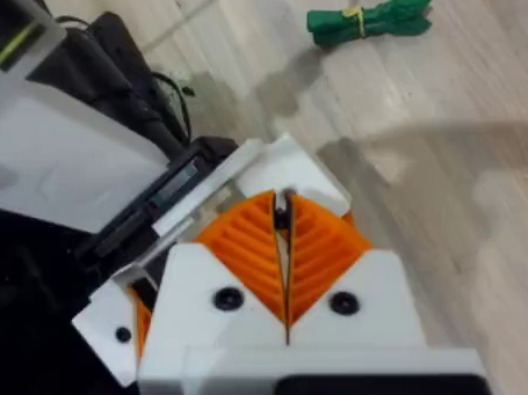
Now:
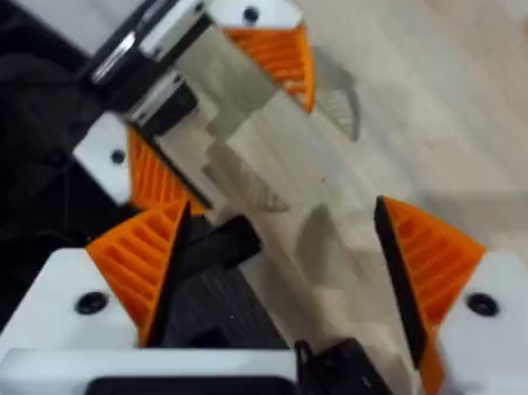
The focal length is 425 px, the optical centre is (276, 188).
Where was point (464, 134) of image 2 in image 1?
[498, 262]
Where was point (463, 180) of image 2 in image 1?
[489, 308]
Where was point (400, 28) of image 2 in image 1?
[444, 134]
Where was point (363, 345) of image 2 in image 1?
out of view
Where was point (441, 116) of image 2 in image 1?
[475, 238]
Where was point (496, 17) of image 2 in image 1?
out of view
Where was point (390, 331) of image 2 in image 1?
out of view
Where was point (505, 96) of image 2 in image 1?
out of view
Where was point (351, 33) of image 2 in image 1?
[387, 128]
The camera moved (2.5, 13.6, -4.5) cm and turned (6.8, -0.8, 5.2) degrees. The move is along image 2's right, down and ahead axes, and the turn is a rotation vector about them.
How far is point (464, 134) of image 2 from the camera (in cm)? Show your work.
Match in image 1: (498, 262)
Lens distortion: small
With the camera's turn undone = (498, 262) rotated by (-6.8, 0.8, -5.2) degrees = (520, 294)
Disparity in y = 294 − 134 = 160 px
Pixels from centre = 294 − 188 = 106 px
Depth = (focal length × move down − pixels from centre × move ahead) ÷ disparity = (425 × 13.6 − 106 × (-4.5)) ÷ 160 = (5780 − (-477)) ÷ 160 = 6257 ÷ 160 = 39.1 cm
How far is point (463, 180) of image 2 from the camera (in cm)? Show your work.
Match in image 1: (489, 308)
Lens distortion: small
With the camera's turn undone = (489, 308) rotated by (-6.8, 0.8, -5.2) degrees = (518, 344)
Disparity in y = 344 − 180 = 164 px
Pixels from centre = 344 − 188 = 156 px
Depth = (focal length × move down − pixels from centre × move ahead) ÷ disparity = (425 × 13.6 − 156 × (-4.5)) ÷ 164 = (5780 − (-702)) ÷ 164 = 6482 ÷ 164 = 39.5 cm
